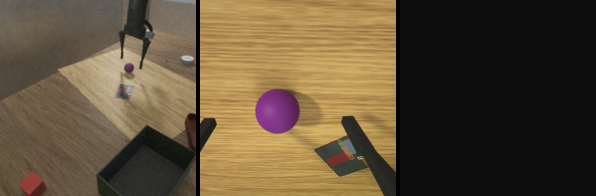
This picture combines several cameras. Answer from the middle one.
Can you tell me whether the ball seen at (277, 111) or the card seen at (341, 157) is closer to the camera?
The nearer one is the ball.
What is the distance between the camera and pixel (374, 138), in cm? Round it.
19 cm or so.
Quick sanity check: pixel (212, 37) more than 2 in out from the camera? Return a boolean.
true
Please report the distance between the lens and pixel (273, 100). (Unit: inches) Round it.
I'd estimate 5 in.
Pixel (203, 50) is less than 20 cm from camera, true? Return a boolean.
true
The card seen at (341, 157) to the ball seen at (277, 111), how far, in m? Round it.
Somewhere around 0.15 m.
